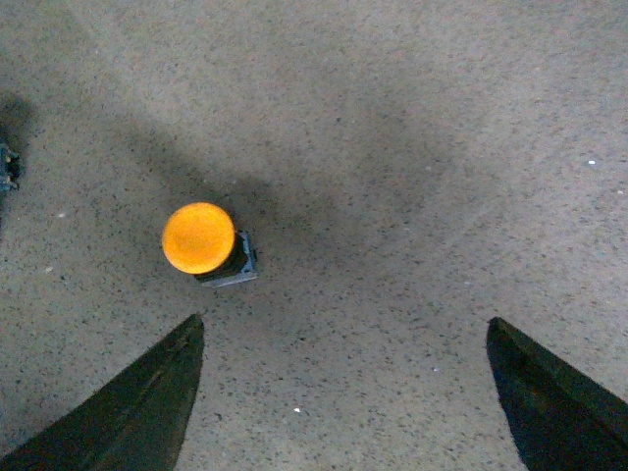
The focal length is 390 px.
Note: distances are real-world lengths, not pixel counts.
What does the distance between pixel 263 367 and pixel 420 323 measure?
10.2cm

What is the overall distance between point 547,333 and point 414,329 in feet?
0.265

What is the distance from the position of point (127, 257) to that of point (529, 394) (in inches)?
10.03

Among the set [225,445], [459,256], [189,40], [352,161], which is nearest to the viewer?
[225,445]

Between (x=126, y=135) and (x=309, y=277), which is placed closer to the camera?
(x=309, y=277)

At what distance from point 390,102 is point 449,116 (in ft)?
0.145

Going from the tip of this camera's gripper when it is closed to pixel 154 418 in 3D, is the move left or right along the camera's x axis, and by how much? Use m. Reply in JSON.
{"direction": "left", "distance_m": 0.038}

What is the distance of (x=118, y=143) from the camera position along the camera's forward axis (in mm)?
289

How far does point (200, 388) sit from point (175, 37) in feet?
0.873

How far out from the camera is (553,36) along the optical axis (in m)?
0.294

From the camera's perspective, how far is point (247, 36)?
307mm

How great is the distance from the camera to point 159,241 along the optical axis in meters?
0.268

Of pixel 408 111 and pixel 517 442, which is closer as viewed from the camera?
pixel 517 442

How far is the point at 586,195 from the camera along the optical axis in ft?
0.853

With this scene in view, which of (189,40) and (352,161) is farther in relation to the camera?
(189,40)

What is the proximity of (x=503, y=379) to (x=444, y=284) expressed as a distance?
163 millimetres

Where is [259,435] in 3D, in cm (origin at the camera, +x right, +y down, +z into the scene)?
(-3.3, 11.7, 23.3)

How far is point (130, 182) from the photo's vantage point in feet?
0.921

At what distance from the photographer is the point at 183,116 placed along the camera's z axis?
29.2 cm

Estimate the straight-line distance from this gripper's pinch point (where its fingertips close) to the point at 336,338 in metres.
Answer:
0.151

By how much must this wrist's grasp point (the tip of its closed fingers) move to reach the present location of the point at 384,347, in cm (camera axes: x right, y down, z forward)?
(3.5, 4.4, 14.2)

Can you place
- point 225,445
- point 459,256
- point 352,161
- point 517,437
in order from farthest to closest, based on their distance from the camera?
1. point 352,161
2. point 459,256
3. point 225,445
4. point 517,437

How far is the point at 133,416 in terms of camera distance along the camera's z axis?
0.215ft

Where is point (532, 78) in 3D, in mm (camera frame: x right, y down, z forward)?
(161, -119, 285)

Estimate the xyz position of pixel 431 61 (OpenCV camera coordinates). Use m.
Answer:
(0.088, -0.135, 0.294)

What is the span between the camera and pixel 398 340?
243mm

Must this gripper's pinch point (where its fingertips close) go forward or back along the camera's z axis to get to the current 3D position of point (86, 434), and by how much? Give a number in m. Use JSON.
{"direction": "back", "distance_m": 0.040}
